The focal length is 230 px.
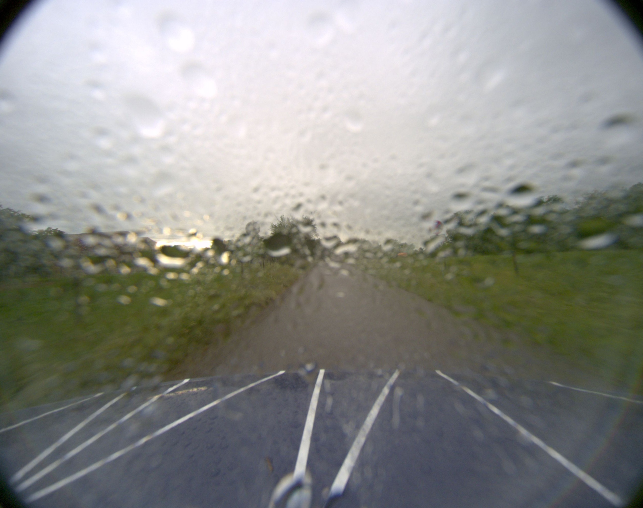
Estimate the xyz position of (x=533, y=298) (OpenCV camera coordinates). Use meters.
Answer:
(5.48, 1.08, 5.87)

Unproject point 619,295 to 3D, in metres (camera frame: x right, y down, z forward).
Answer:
(6.25, 0.82, 4.76)

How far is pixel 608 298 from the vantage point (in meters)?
4.71

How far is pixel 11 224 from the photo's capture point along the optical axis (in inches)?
883

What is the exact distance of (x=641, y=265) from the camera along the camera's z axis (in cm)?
829

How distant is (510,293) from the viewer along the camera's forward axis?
5965 mm

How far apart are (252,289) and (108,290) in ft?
26.9

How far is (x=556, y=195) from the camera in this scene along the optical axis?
6995 centimetres

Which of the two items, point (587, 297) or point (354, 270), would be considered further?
point (354, 270)

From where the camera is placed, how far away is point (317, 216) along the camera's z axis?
36090mm

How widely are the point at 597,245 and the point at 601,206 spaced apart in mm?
15884

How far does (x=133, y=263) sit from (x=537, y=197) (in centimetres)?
10743

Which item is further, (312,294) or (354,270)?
(354,270)

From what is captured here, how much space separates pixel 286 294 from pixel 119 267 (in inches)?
1678

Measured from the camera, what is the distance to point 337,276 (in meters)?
17.4

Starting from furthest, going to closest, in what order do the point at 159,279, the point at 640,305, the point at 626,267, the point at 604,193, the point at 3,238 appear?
the point at 604,193 → the point at 3,238 → the point at 159,279 → the point at 626,267 → the point at 640,305

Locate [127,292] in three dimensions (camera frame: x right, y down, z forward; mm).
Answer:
(-8754, 1616, 10121)

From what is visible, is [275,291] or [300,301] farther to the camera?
[275,291]

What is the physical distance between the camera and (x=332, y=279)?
15383mm

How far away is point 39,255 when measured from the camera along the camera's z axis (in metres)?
25.1

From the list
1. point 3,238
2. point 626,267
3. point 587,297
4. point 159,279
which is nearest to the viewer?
point 587,297

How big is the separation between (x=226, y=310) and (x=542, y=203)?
3846 inches

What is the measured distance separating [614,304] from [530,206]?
301 ft
